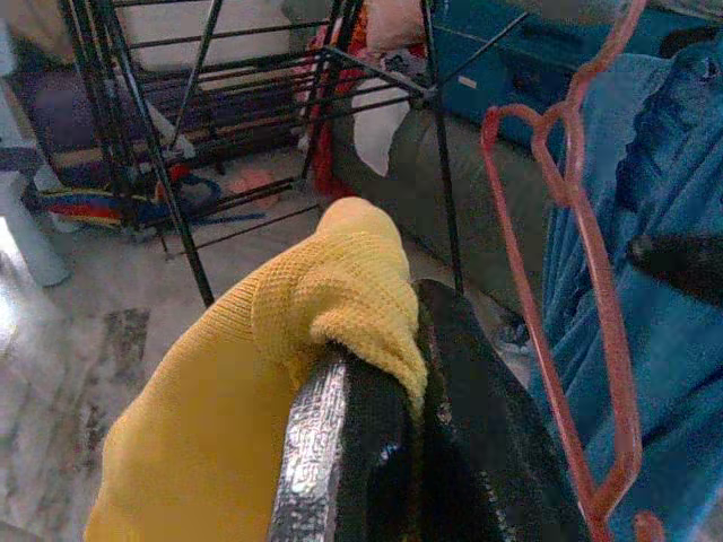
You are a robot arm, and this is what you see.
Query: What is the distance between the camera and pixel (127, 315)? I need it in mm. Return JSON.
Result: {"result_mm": 1082}
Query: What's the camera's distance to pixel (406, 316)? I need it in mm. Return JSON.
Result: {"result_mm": 69}
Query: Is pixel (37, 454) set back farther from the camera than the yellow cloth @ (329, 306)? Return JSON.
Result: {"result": true}
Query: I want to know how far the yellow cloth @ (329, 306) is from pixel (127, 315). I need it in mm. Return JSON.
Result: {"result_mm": 1162}
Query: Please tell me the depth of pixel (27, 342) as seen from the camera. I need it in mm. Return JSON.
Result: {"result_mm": 1004}
